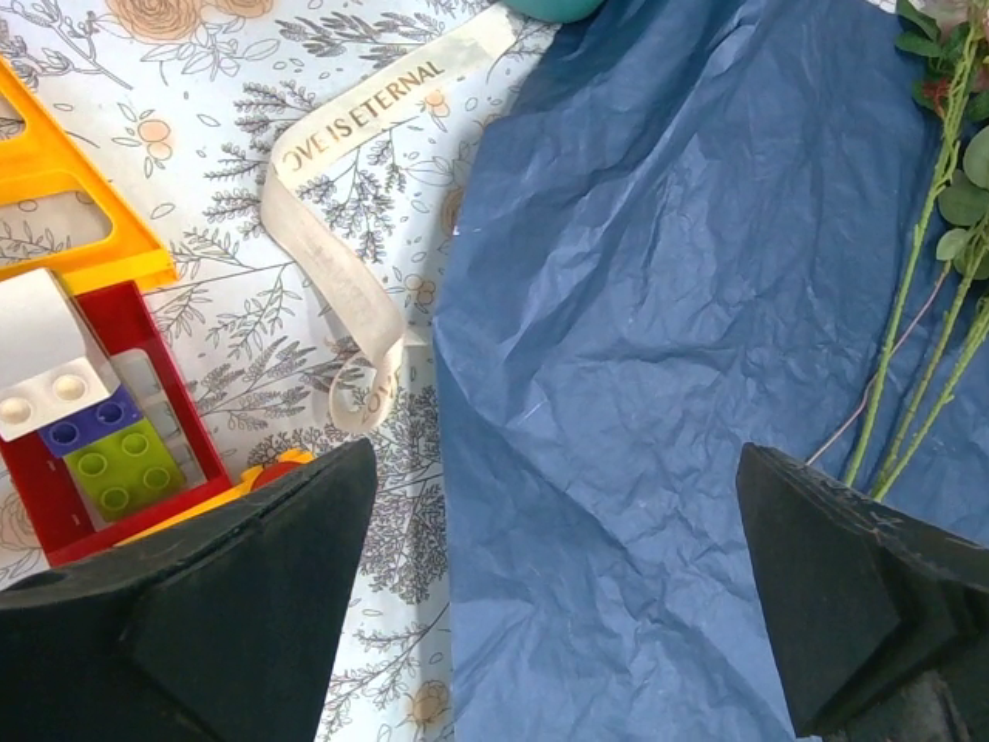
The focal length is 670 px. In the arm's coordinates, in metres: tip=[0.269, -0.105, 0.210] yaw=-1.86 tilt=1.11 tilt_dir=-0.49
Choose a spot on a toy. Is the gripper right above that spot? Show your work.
Toy: pixel (23, 169)
Spot straight below the gripper: (405, 489)
Gap right in the image: about -0.166 m
Gap up in the image: about 0.126 m
Image right, in the arm's axes = (cos(yaw), sin(yaw)) = (cos(-1.86), sin(-1.86)) = (-0.285, -0.958)
Image up, in the arm's axes = (-sin(yaw), cos(yaw)) = (0.958, -0.285)
Move = gap right * image right + gap up * image up = -0.166 * (-0.285, -0.958) + 0.126 * (0.958, -0.285) = (0.168, 0.123) m
Target = tip + move = (0.269, -0.105) + (0.168, 0.123) = (0.437, 0.018) m
Distance to move = sqrt(0.168^2 + 0.123^2) = 0.208 m
Lined up (within 0.02 m)? 0.208 >= 0.02, so no
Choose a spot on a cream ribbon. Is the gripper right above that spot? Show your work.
Cream ribbon: pixel (377, 104)
Spot straight below the gripper: (405, 489)
Gap right in the image: about -0.027 m
Gap up in the image: about 0.201 m
Image right, in the arm's axes = (cos(yaw), sin(yaw)) = (cos(-1.86), sin(-1.86)) = (-0.285, -0.958)
Image up, in the arm's axes = (-sin(yaw), cos(yaw)) = (0.958, -0.285)
Move = gap right * image right + gap up * image up = -0.027 * (-0.285, -0.958) + 0.201 * (0.958, -0.285) = (0.200, -0.031) m
Target = tip + move = (0.269, -0.105) + (0.200, -0.031) = (0.469, -0.136) m
Distance to move = sqrt(0.200^2 + (-0.031)^2) = 0.202 m
Lined up (within 0.02 m)? 0.202 >= 0.02, so no
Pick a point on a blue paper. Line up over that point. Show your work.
Blue paper: pixel (700, 176)
Spot straight below the gripper: (405, 489)
Gap right in the image: about 0.158 m
Gap up in the image: about 0.185 m
Image right, in the arm's axes = (cos(yaw), sin(yaw)) = (cos(-1.86), sin(-1.86)) = (-0.285, -0.958)
Image up, in the arm's axes = (-sin(yaw), cos(yaw)) = (0.958, -0.285)
Move = gap right * image right + gap up * image up = 0.158 * (-0.285, -0.958) + 0.185 * (0.958, -0.285) = (0.132, -0.204) m
Target = tip + move = (0.269, -0.105) + (0.132, -0.204) = (0.401, -0.309) m
Distance to move = sqrt(0.132^2 + (-0.204)^2) = 0.243 m
Lined up to begin with (within 0.02 m)? 0.243 >= 0.02, so no
